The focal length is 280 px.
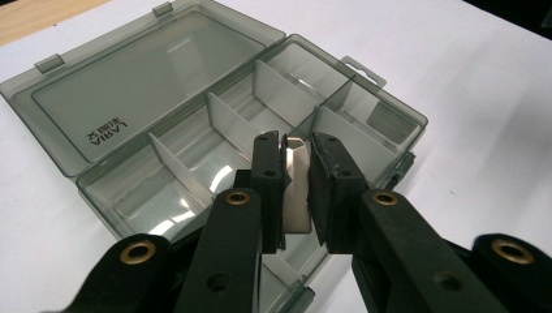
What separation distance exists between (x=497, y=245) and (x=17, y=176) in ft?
0.867

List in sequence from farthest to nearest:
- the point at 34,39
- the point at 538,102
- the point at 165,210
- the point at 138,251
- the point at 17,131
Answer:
the point at 538,102 > the point at 34,39 > the point at 17,131 > the point at 165,210 > the point at 138,251

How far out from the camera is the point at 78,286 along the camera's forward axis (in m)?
0.165

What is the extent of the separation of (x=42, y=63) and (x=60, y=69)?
1.4cm

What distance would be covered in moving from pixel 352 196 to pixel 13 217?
0.218 m

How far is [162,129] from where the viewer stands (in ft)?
0.614

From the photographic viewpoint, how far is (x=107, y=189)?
0.194 meters

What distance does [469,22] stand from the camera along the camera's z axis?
34.7 cm

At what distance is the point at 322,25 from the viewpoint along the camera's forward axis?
314 mm

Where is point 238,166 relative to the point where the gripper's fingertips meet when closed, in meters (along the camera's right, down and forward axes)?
(-0.038, 0.005, 0.102)

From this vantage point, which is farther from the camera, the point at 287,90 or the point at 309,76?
the point at 309,76

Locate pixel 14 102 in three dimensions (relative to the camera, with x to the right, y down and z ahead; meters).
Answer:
(-0.200, -0.042, 0.215)

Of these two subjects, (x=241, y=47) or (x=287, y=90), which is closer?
(x=287, y=90)

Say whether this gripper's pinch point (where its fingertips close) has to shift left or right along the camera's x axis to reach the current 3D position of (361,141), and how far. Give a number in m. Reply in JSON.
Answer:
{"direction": "right", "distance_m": 0.048}

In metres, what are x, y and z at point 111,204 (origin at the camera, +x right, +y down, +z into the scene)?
(-0.111, 0.032, 0.189)

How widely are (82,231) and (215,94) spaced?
0.414ft

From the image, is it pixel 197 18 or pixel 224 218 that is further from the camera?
pixel 197 18

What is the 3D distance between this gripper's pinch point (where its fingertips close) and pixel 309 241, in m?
0.098

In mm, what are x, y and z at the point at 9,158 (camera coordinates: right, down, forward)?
(-191, 1, 201)

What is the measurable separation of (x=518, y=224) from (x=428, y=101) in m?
0.126

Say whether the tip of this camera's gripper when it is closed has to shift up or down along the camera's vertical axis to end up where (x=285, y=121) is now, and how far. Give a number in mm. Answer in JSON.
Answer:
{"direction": "up", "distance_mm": 31}

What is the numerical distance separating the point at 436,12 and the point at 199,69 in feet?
0.999

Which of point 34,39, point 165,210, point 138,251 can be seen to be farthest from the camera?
point 34,39

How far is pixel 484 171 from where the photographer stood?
23.5cm

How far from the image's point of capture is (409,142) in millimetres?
202

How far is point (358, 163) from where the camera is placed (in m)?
0.208

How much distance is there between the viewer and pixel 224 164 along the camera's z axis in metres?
0.213
